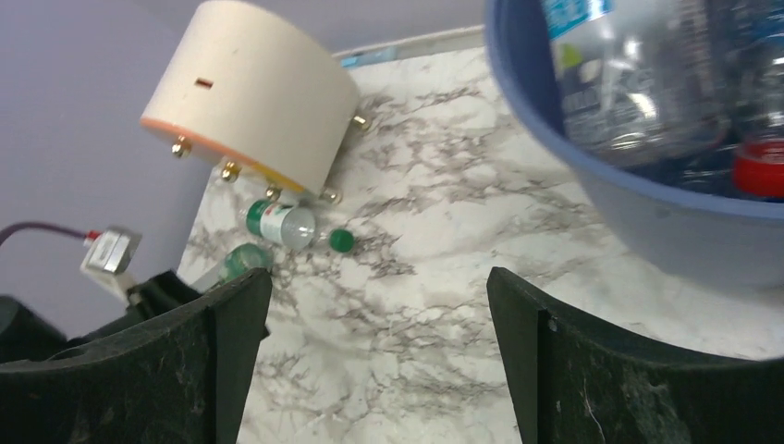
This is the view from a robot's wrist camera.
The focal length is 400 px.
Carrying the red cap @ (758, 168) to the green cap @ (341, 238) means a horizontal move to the left in the frame.
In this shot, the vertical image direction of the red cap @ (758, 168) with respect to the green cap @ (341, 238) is up.
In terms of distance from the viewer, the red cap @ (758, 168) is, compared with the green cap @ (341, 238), closer.
